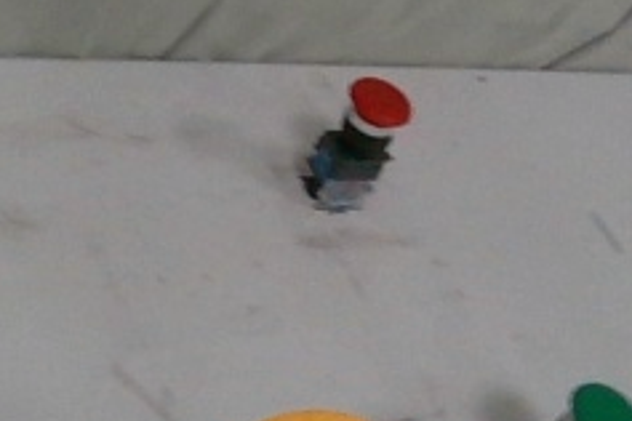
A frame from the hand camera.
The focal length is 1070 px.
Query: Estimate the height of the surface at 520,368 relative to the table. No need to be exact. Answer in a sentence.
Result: The surface at 520,368 is 0 centimeters above the table.
